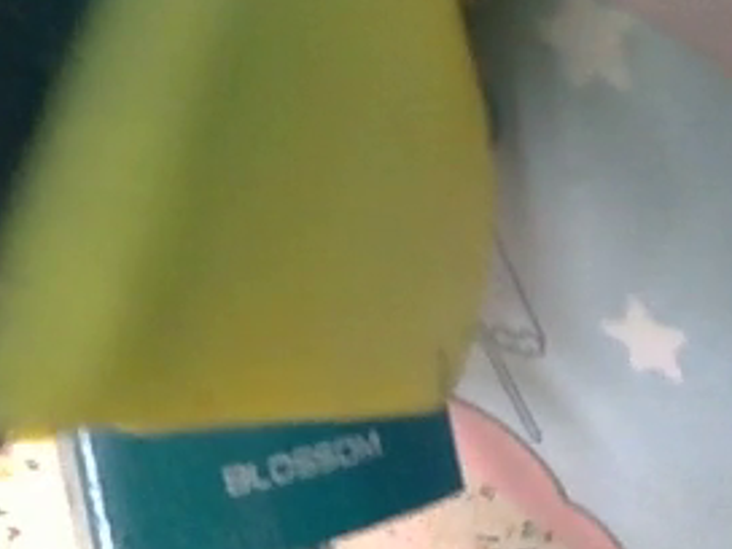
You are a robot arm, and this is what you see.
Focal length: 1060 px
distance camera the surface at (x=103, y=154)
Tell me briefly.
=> The distance from the camera to the surface at (x=103, y=154) is 1.3 inches.
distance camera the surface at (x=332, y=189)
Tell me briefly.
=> The distance from the camera to the surface at (x=332, y=189) is 2.0 inches.
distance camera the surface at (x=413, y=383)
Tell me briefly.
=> The distance from the camera to the surface at (x=413, y=383) is 2.5 inches.
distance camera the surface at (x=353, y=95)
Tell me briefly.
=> The distance from the camera to the surface at (x=353, y=95) is 1.9 inches.
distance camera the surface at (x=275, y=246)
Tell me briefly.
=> The distance from the camera to the surface at (x=275, y=246) is 1.8 inches.
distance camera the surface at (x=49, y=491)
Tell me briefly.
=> The distance from the camera to the surface at (x=49, y=491) is 6.1 inches.
